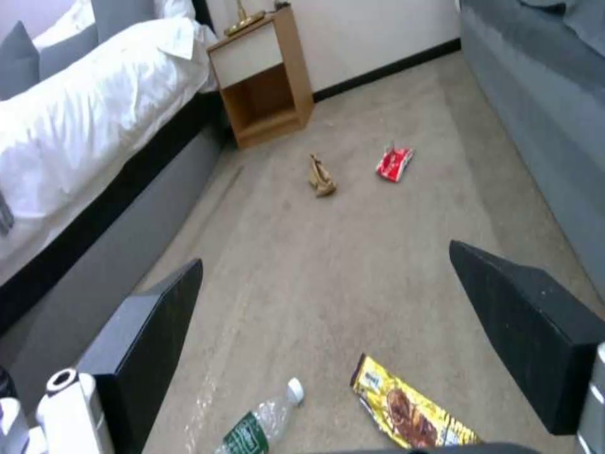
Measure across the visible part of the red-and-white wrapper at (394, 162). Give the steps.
Physical size ≈ 7.9 cm
Opposite edges: (382, 156), (405, 168)
Apparent size = √((405 − 382)² + (168 − 156)²) = 26 px
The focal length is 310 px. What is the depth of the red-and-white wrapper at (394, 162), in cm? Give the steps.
Distance from the camera = focal length × physical size / apparent size = 310 × 7.9 / 26 = 94.2 cm
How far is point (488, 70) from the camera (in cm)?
95.7
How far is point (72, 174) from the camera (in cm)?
89.2
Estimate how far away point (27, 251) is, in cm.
77.9
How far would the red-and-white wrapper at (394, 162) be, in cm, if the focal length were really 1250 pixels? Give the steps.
Distance from the camera = focal length × physical size / apparent size = 1250 × 7.9 / 26 = 379.8 cm
